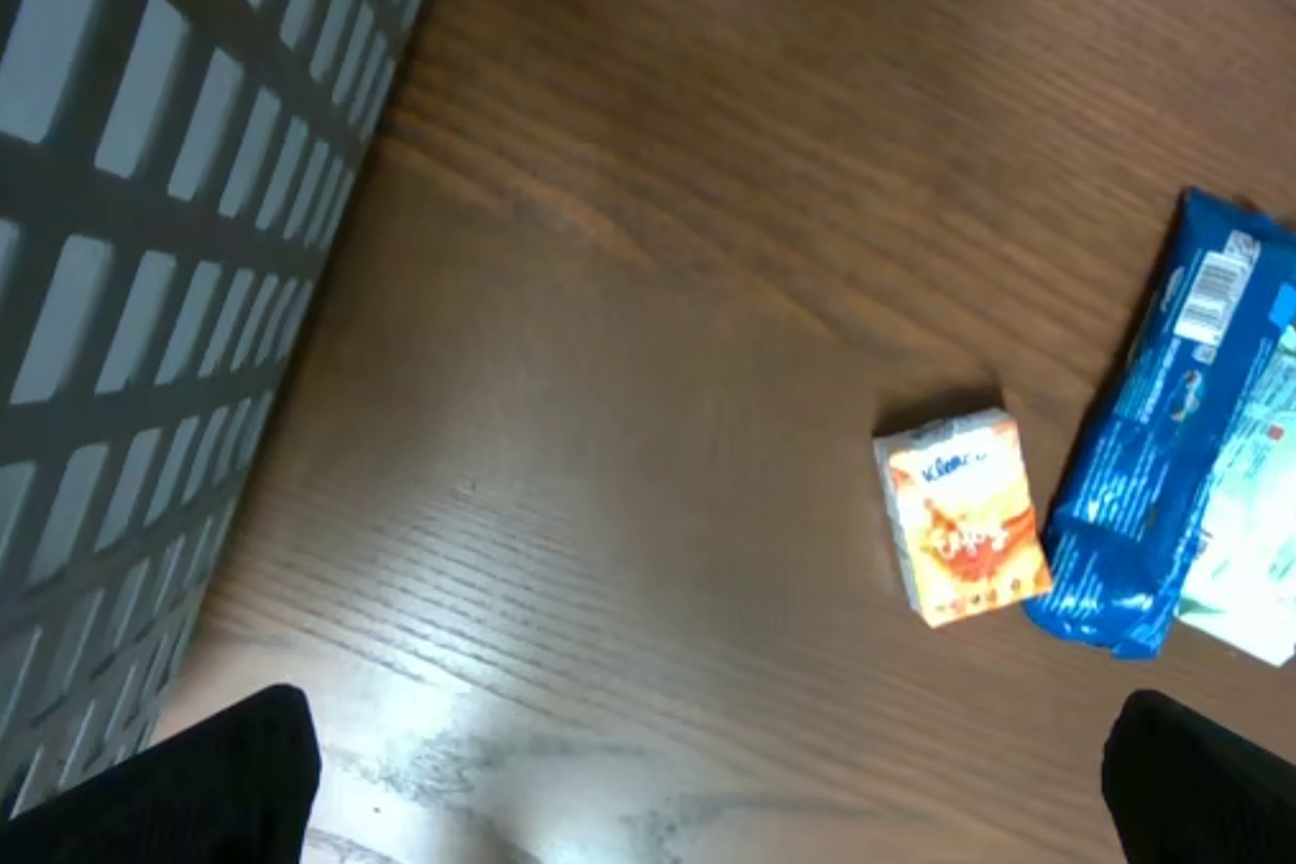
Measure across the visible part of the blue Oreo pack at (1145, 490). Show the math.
Actual size ≈ 18.4 cm
Endpoints: (1082, 640), (1261, 216)
Size in pixels = √((1261 - 1082)² + (640 - 216)²) = 460 px
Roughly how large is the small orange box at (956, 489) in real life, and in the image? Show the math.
Actual size ≈ 7.4 cm
Endpoints: (941, 423), (985, 610)
Size in pixels = √((985 - 941)² + (610 - 423)²) = 192 px
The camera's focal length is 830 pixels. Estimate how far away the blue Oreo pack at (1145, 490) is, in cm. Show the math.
Distance = focal length × actual size / size in pixels = 830 × 18.4 / 460 = 33.2 cm
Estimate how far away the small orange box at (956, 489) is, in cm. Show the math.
Distance = focal length × actual size / size in pixels = 830 × 7.4 / 192 = 32.0 cm
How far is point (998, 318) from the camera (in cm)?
33.9
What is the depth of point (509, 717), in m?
0.330
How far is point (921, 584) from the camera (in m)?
0.317
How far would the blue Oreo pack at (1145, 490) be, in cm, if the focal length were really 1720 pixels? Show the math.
Distance = focal length × actual size / size in pixels = 1720 × 18.4 / 460 = 68.8 cm
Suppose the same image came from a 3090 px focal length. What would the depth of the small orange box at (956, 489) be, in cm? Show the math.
Distance = focal length × actual size / size in pixels = 3090 × 7.4 / 192 = 119.1 cm
